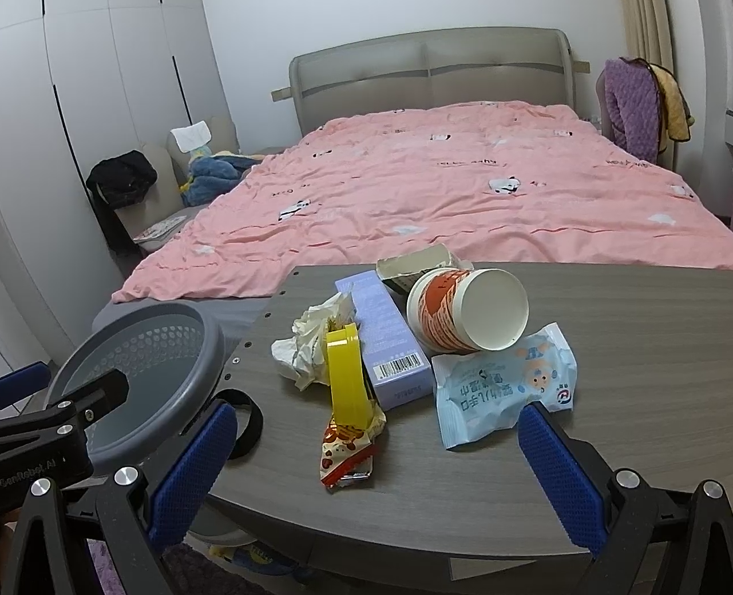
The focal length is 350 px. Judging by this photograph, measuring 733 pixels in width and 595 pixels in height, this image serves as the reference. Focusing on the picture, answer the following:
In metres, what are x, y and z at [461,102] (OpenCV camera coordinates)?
(0.588, -1.237, 1.921)

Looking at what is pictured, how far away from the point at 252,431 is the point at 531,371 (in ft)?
0.703

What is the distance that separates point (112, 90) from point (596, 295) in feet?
7.628

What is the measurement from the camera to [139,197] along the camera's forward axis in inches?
56.94

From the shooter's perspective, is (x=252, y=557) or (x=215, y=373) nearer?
(x=215, y=373)

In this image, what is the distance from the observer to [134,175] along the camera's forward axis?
1404mm

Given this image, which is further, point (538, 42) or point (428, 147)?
point (538, 42)

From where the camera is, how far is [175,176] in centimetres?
172.5

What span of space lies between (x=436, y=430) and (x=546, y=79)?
2.300 metres

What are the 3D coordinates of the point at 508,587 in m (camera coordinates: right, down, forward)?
(0.191, 0.399, 0.330)

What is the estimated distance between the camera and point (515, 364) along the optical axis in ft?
0.749

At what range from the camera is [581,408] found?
21.5 centimetres

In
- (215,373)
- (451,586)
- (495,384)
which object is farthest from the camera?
(451,586)

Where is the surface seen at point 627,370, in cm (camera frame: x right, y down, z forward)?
(21.5, 5.9, 22.6)

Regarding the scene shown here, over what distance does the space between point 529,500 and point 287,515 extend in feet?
0.515

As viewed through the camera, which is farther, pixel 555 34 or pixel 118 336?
pixel 555 34

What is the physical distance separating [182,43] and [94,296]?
1886mm

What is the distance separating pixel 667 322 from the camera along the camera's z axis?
0.825 feet

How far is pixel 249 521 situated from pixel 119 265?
1814 mm

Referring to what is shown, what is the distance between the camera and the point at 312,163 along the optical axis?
4.488 feet

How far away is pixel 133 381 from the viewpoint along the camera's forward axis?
1.433ft

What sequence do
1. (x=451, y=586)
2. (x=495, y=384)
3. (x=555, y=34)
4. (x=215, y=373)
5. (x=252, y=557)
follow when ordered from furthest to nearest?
1. (x=555, y=34)
2. (x=252, y=557)
3. (x=451, y=586)
4. (x=215, y=373)
5. (x=495, y=384)

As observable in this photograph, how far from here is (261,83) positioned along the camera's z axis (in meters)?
2.284
